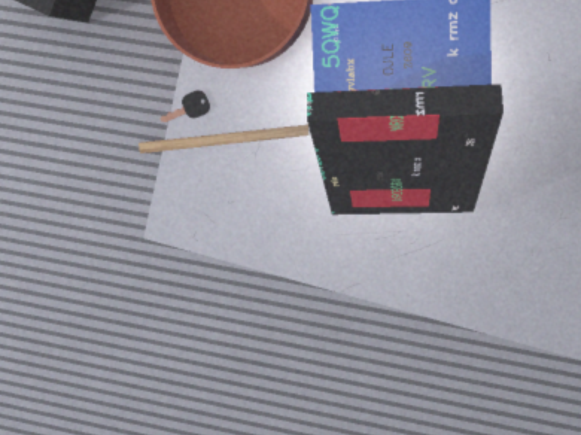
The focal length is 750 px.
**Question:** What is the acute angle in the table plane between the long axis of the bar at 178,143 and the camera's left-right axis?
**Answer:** 6°

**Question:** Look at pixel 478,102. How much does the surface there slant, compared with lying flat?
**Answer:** 28°

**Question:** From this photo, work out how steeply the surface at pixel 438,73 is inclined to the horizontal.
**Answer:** 0°

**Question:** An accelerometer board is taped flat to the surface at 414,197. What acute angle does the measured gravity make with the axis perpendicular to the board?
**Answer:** 62°

